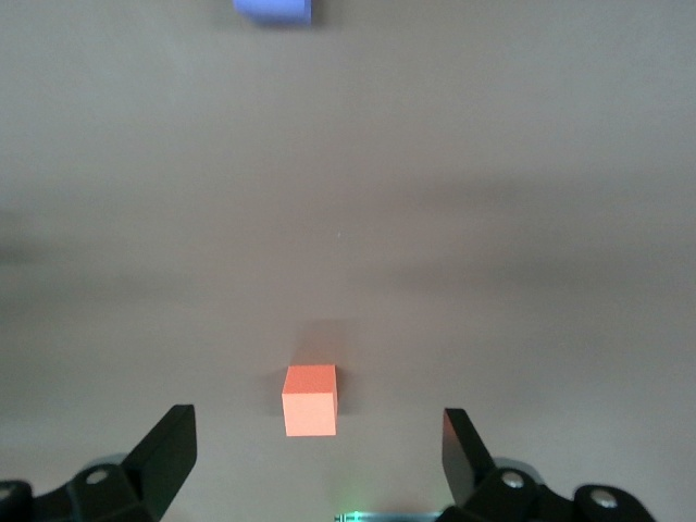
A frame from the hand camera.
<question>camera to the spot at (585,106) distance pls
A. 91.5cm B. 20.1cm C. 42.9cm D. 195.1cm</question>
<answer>C</answer>
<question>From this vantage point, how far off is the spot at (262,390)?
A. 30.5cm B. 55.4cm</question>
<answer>B</answer>
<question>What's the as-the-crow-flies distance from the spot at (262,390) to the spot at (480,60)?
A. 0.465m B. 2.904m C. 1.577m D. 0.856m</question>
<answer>A</answer>
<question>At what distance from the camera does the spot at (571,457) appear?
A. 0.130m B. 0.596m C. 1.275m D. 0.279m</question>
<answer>B</answer>
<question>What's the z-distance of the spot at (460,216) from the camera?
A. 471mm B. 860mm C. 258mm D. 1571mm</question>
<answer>A</answer>
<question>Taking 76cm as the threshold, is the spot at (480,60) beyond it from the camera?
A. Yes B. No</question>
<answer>B</answer>
